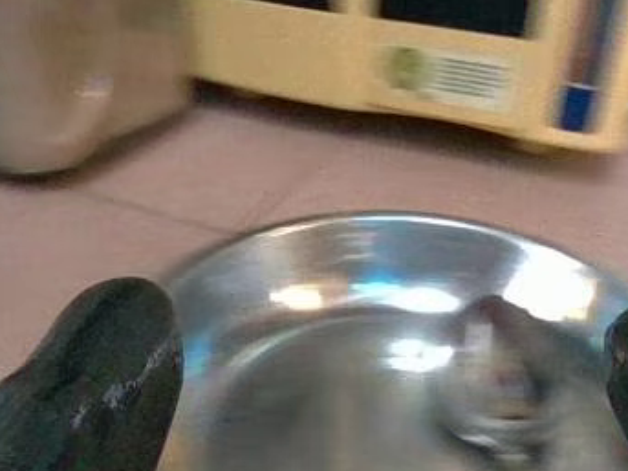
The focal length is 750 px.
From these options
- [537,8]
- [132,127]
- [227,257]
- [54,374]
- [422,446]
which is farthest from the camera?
[132,127]

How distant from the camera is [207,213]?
309 mm

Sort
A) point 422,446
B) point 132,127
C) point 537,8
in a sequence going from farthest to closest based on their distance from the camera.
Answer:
point 132,127 > point 537,8 > point 422,446

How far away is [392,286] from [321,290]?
0.024 m

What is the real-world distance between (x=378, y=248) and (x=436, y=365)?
0.045 meters

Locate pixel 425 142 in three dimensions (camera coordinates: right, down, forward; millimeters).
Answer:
(55, -45, 365)

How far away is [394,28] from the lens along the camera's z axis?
32.1 centimetres

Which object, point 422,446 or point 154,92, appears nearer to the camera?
point 422,446

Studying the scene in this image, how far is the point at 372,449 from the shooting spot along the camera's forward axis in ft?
0.649

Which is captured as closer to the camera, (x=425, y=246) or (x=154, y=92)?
(x=425, y=246)

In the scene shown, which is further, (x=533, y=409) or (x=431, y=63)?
(x=431, y=63)

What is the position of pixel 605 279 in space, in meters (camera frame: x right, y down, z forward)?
(0.091, 0.014, 0.224)

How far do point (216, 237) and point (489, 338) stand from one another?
0.119 metres

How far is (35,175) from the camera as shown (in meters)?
0.319

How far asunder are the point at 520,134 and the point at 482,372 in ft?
0.472

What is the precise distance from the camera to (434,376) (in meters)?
0.217

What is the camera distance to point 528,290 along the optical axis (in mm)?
234

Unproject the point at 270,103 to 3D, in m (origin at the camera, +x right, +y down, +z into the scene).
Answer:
(-0.022, -0.069, 0.397)

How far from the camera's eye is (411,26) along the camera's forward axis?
1.043 ft

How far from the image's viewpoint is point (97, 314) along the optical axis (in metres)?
0.090

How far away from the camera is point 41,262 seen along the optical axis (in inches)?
10.91

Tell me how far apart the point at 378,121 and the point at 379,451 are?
0.220 m

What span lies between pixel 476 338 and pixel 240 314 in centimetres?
7.4
